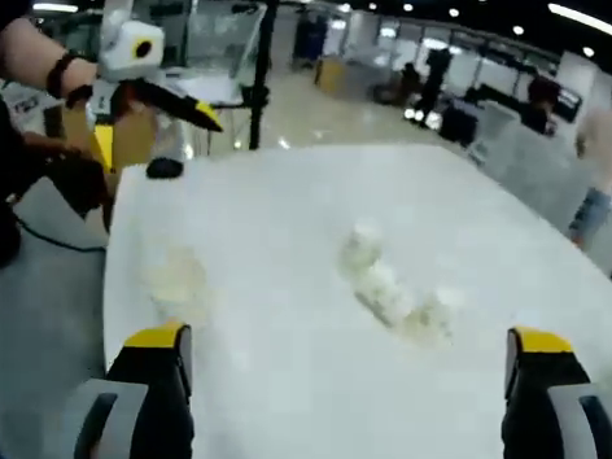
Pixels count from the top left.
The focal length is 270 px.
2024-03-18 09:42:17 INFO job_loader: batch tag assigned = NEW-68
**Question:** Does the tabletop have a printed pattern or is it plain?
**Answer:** Plain, with no printed pattern

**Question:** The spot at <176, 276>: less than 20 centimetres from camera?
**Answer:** No

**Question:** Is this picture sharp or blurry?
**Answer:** The picture is quite blurry, with smeared details.

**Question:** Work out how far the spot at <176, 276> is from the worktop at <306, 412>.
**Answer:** Roughly 20.2 centimetres in a straight line.

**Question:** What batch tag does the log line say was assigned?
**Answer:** The log line says the assigned batch tag was NEW-68.

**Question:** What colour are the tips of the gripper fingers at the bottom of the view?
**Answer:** The tips of the gripper fingers are yellow.

